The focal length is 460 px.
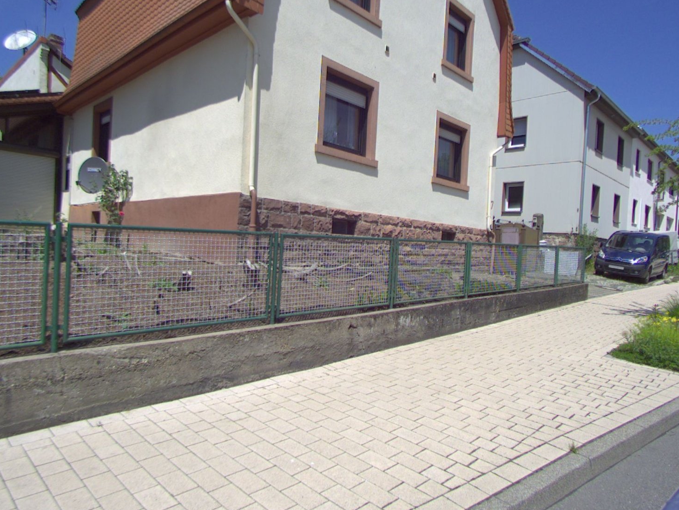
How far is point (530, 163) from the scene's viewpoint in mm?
20391

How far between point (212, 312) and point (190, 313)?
8.3 inches

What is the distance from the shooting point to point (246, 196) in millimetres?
7370

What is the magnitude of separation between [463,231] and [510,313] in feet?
14.3

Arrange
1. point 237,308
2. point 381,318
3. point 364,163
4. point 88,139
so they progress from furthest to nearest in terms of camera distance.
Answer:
point 88,139 → point 364,163 → point 381,318 → point 237,308

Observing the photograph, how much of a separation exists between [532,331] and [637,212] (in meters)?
24.8

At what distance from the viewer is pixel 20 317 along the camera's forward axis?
360cm

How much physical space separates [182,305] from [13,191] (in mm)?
12139

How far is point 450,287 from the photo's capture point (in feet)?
25.1

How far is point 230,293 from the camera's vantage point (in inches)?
203

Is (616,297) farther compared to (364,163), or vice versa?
(616,297)

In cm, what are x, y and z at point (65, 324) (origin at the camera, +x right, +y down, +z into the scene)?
(-201, 49, 333)

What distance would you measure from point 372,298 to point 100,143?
1005 centimetres

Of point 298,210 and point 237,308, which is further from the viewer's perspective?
point 298,210

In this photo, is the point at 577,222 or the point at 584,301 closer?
the point at 584,301

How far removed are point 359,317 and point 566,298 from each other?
6.92m

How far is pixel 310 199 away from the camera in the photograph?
8.47m

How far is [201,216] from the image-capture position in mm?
8090

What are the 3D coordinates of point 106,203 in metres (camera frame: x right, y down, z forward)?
(-5.16, -1.10, 10.06)

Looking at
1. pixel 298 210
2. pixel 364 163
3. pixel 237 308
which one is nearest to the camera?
pixel 237 308

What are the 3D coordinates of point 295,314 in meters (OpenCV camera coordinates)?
(-0.47, 0.61, 4.94)

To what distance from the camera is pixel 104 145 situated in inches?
484

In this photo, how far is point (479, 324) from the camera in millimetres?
7668
